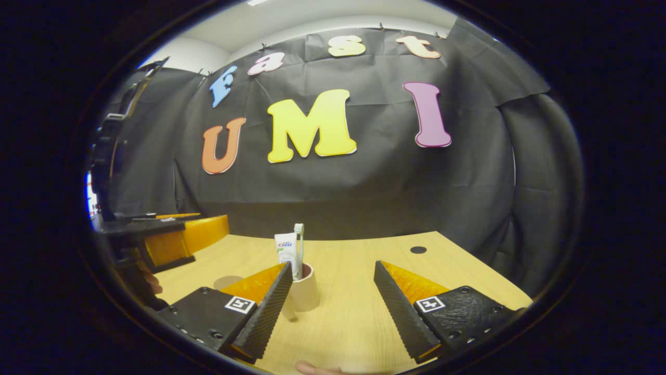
**Question:** If I'm looking through this camera, how far away is point <465, 121>?
**Answer:** Approximately 44.1 cm.

**Question:** If I'm looking through this camera, how far away is point <435, 180>?
**Answer:** Approximately 51.9 cm.

**Question:** If I'm looking through this camera, how far away is point <228, 211>?
**Answer:** Approximately 64.7 cm.

**Question:** If I'm looking through this camera, how far away is point <308, 81>?
**Answer:** Approximately 57.3 cm.

**Question:** If I'm looking through this camera, how far away is point <395, 286>?
**Answer:** Approximately 9.2 cm.

**Question:** If I'm looking through this camera, how far away is point <297, 218>?
**Answer:** Approximately 61.7 cm.

**Question:** Less than 47 cm from the camera: is that where point <241, 157> is? Reply YES or NO.
**Answer:** NO

